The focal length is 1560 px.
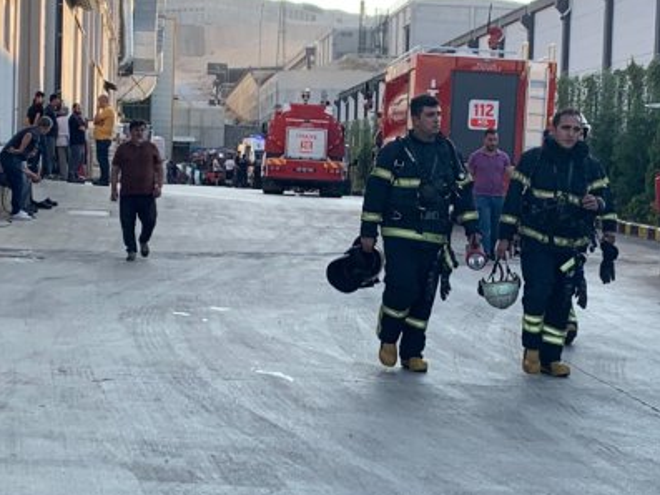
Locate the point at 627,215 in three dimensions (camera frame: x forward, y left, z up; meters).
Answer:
(29.54, -5.68, 0.62)

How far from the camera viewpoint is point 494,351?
1200cm

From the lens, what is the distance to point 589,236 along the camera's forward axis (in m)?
10.8

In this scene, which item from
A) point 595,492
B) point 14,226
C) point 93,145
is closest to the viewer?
point 595,492

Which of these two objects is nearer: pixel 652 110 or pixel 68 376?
pixel 68 376

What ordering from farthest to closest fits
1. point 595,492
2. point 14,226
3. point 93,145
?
1. point 93,145
2. point 14,226
3. point 595,492

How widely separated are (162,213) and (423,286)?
15939 millimetres

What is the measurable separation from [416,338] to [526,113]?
15.5m

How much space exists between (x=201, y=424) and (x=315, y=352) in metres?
3.01

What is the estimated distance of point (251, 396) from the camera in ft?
31.3

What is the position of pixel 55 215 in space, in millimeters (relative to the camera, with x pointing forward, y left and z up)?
(24610, 4291, 507)

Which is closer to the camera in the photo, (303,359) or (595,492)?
(595,492)

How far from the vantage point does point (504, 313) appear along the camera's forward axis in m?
14.5

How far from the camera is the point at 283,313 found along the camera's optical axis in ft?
45.7

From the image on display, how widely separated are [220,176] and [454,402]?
55.4 meters

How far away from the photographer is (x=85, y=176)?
35.5 meters

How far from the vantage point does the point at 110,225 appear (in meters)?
23.2

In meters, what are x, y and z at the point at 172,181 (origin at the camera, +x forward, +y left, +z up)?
(62.08, 6.25, 2.60)

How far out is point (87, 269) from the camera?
17110mm

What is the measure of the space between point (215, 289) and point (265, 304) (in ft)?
3.93

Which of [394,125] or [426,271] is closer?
[426,271]

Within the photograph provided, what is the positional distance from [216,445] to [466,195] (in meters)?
3.42

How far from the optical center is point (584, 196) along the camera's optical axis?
10671 mm
